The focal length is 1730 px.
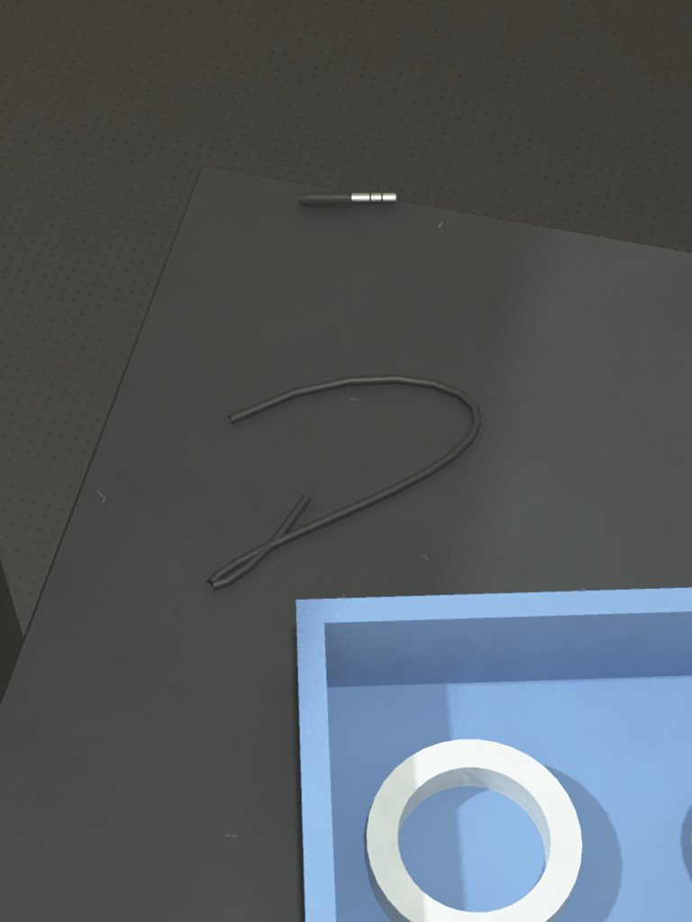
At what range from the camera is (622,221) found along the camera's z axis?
2.191m

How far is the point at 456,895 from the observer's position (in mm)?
866

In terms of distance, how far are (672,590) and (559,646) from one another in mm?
66

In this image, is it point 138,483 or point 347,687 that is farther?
point 138,483

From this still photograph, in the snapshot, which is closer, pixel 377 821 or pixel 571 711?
pixel 377 821

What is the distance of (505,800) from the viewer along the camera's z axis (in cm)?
89.5

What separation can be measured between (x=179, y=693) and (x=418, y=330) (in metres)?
0.283

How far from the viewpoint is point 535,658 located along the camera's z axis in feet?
2.994

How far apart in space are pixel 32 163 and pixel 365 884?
1.546 metres

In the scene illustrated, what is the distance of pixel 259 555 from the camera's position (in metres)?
0.973

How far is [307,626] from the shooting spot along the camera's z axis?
86.9 cm

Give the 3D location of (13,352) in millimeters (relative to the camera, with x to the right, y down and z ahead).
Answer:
(-395, -129, 2063)

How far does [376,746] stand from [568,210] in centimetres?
139.8

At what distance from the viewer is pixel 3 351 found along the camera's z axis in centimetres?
206.4

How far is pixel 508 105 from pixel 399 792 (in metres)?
1.580

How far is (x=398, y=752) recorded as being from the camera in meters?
0.909

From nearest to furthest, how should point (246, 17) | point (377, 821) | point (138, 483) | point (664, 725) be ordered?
1. point (377, 821)
2. point (664, 725)
3. point (138, 483)
4. point (246, 17)

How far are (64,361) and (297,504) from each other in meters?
1.117

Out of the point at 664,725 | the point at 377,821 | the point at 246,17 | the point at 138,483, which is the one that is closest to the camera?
the point at 377,821

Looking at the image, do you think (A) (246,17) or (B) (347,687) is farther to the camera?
(A) (246,17)

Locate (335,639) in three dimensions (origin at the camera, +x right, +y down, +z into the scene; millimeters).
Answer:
(-5, 91, 886)

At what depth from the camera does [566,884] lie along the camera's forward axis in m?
0.845

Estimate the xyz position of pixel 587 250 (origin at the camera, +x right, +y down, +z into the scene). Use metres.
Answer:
(0.154, -0.134, 1.109)
